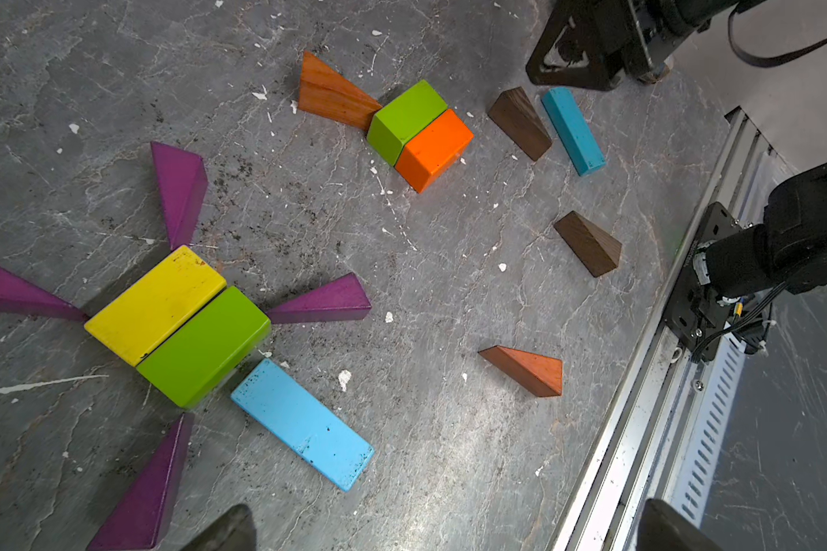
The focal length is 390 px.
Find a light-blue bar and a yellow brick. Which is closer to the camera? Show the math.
Light-blue bar: pixel (269, 393), depth ≈ 22.5 cm
Yellow brick: pixel (154, 307), depth ≈ 20.1 cm
Compare the depths: 20.1 < 22.5
Answer: yellow brick
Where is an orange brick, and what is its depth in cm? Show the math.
Pixel: (434, 148)
Edges: (404, 177), (463, 122)
Size in pixels = √((463 - 404)² + (177 - 122)²) = 81 px
Physical size ≈ 6.5 cm
Depth = focal length · physical size / size in pixels = 390 · 6.5 / 81 = 31.3 cm
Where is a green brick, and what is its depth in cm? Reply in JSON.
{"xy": [196, 358], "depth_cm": 20.3}
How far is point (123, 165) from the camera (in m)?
0.237
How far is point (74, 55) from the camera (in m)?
0.241
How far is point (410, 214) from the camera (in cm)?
31.0
